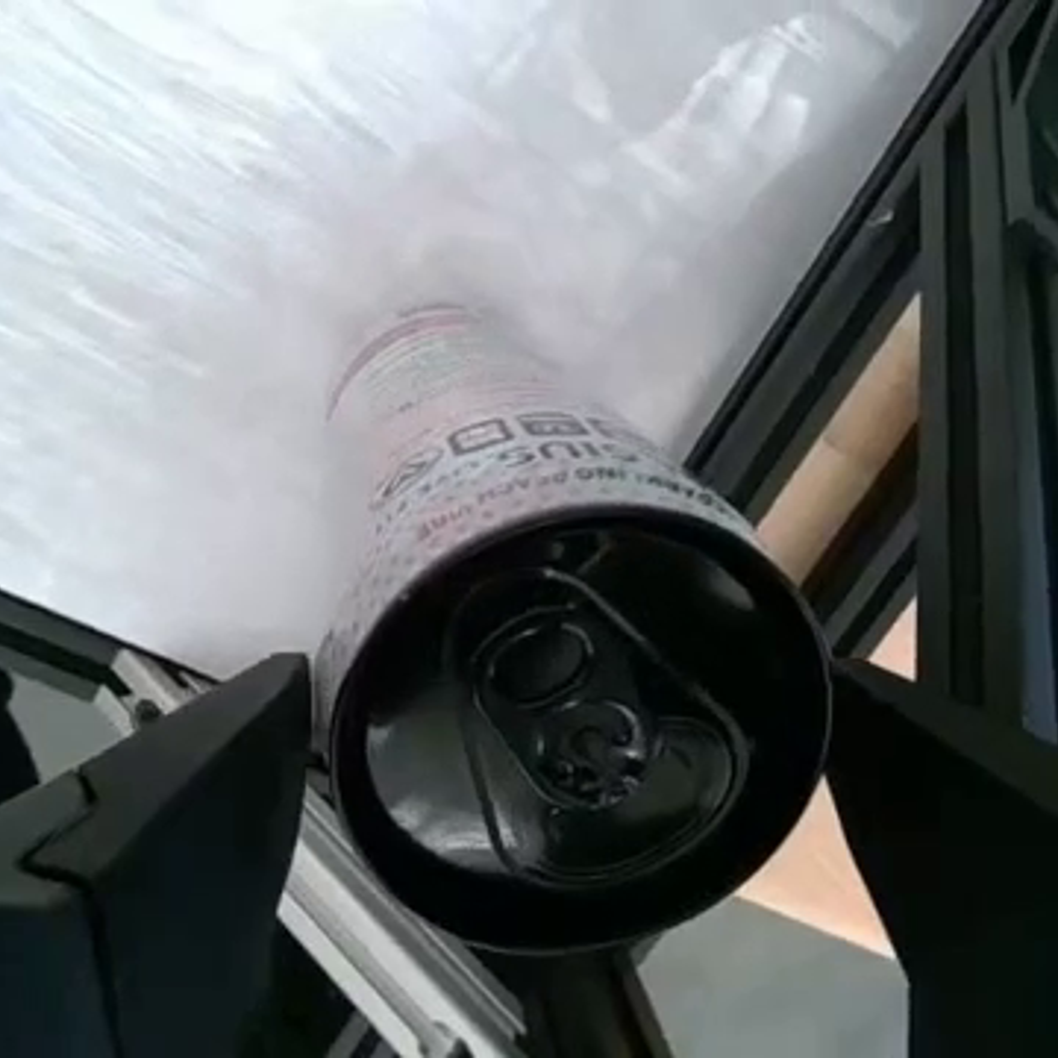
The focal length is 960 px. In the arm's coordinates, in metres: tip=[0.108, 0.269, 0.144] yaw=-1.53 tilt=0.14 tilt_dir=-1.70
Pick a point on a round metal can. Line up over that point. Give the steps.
Round metal can: at (565, 662)
Going straight down, the gripper lands at: (572, 695)
Error right in the picture ≈ -0.002 m
Error up in the picture ≈ 0.006 m
Picture right, in the arm's axes = (cos(yaw), sin(yaw)) = (cos(-1.53), sin(-1.53)) = (0.041, -0.999)
Picture up, in the arm's axes = (-sin(yaw), cos(yaw)) = (0.999, 0.041)
Move = error right × picture right + error up × picture up = -0.002 × (0.041, -0.999) + 0.006 × (0.999, 0.041) = (0.006, 0.002) m
Target = tip + move = (0.108, 0.269) + (0.006, 0.002) = (0.114, 0.271) m
Distance to move = √(0.006² + 0.002²) = 0.006 m
Lined up to begin with (within 0.02 m)? 0.006 < 0.02, so yes
